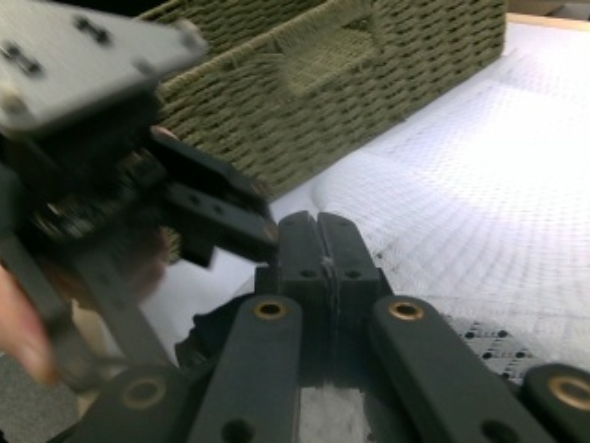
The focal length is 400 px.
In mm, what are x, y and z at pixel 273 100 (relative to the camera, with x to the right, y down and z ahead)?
(-16, -89, 294)

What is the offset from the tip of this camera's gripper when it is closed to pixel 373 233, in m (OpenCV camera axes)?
(0.049, 0.002, 0.162)

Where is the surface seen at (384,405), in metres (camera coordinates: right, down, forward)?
(0.015, 0.031, 0.069)

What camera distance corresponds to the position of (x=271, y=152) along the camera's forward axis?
0.31 metres

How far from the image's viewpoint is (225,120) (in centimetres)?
28.2

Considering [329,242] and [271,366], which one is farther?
[329,242]

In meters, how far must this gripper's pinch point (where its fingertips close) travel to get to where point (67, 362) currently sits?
0.08

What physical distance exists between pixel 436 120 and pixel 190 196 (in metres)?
0.26

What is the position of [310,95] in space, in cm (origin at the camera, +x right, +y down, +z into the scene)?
(1.2, -9.7, 30.8)

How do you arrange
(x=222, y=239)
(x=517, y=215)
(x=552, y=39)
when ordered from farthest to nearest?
(x=552, y=39)
(x=517, y=215)
(x=222, y=239)

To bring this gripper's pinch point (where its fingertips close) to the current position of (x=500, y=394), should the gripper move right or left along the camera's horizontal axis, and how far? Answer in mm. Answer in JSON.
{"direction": "right", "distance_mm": 23}

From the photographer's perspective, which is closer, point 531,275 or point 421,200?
point 531,275

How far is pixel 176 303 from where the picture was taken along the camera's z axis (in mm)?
278

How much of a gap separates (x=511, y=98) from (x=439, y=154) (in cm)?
8.8

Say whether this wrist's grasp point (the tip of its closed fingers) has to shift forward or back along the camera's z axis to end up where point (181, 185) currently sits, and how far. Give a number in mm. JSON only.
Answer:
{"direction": "forward", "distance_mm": 50}

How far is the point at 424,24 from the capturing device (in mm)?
330

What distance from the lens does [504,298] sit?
21.8cm

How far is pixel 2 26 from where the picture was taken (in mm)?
111

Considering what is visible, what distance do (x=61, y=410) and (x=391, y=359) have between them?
4.104ft

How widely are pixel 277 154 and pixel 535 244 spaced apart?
7.21 inches

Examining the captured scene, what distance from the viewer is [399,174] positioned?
0.31m

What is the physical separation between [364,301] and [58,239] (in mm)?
106

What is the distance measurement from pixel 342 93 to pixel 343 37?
23.9 cm

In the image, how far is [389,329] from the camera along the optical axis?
0.07 meters

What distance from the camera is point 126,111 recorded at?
140 mm

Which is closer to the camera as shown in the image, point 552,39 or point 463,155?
point 463,155

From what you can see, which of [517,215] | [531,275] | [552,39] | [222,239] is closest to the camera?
[222,239]
